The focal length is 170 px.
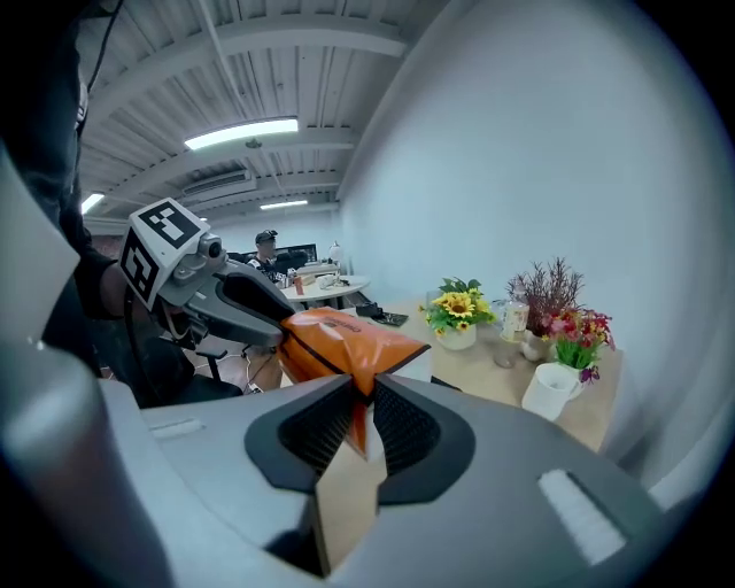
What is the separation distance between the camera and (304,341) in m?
0.141

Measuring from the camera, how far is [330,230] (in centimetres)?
499.0

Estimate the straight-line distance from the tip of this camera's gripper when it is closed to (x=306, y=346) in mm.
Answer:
55

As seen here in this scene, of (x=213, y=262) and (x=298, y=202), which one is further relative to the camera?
(x=298, y=202)

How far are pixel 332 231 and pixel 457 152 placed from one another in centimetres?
458.0

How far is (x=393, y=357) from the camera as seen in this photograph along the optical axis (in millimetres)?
118

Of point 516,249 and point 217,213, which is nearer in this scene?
point 516,249

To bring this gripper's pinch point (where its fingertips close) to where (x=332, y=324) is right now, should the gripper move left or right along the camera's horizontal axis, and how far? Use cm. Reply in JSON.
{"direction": "left", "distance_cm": 2.1}

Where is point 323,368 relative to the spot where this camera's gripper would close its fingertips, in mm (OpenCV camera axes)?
(-26, 5, 16)

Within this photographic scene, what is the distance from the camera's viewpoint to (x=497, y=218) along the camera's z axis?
0.724 meters

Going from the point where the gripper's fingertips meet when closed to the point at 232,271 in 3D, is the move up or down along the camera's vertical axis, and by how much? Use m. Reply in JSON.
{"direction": "up", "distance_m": 0.077}

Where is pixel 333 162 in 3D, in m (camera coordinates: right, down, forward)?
(-0.733, -2.887, 3.325)

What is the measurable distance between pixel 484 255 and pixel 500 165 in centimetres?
48.4

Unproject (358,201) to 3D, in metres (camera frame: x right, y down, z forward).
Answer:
(-0.131, -1.570, 2.826)

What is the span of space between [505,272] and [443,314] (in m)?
0.562

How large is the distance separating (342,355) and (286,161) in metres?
4.211

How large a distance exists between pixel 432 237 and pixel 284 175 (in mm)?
4038

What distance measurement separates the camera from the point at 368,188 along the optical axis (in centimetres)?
237.1

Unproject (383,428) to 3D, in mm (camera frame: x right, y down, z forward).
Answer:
(11, 89, 94)

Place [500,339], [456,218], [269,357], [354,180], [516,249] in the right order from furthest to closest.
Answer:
[354,180] → [269,357] → [456,218] → [516,249] → [500,339]

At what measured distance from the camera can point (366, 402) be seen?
0.103 meters

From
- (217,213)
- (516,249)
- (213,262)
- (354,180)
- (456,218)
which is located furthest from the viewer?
(217,213)

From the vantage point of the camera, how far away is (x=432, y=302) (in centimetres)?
53.5

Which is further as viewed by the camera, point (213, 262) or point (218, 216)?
point (218, 216)

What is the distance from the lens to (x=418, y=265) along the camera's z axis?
1536 millimetres

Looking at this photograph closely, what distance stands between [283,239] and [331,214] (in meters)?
1.615

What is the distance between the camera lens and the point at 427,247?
53.40 inches
